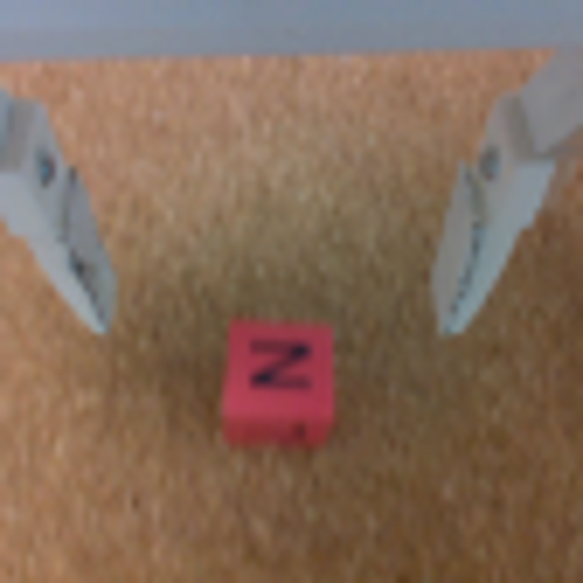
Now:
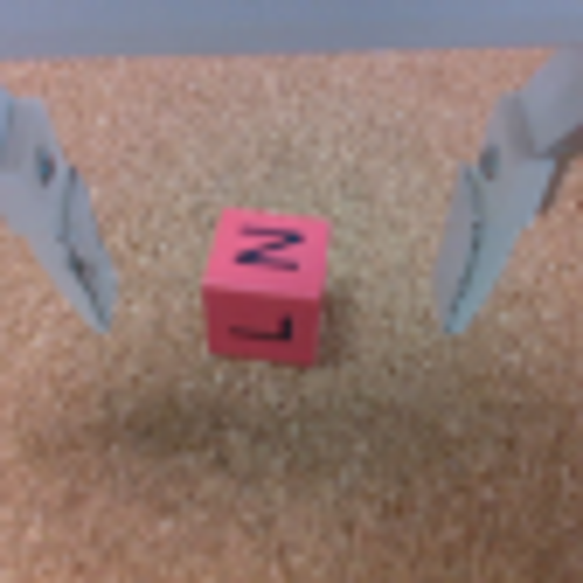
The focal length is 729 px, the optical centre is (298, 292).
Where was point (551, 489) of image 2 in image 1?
[533, 544]
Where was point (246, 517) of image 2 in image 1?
out of view
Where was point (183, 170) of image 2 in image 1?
[168, 228]
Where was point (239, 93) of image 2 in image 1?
[209, 124]
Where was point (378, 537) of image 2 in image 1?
out of view
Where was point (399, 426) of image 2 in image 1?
[401, 498]
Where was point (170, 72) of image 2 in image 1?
[134, 103]
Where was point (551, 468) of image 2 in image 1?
[532, 524]
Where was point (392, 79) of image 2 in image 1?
[359, 92]
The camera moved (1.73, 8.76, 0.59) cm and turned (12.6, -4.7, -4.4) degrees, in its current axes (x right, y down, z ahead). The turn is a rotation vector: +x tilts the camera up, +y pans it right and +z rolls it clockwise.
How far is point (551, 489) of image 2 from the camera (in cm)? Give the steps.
Same point in image 1: (533, 544)
Lens distortion: small
Without the rotation = (533, 544) rotated by (-12.6, 4.7, 4.4) degrees = (603, 777)
Parallax in y = 777 - 489 = 288 px
Pixels from centre = 777 - 292 = 485 px
Depth = (focal length · move down - pixels from centre · move ahead) / parallax = (729 · 8.76 - 485 · 0.59) / 288 = (6386.04 - 286.15) / 288 = 6099.89 / 288 = 21.2 cm
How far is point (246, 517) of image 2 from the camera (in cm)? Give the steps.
Same point in image 1: out of view, so can't triangulate
Estimated depth ≈ 20.2 cm
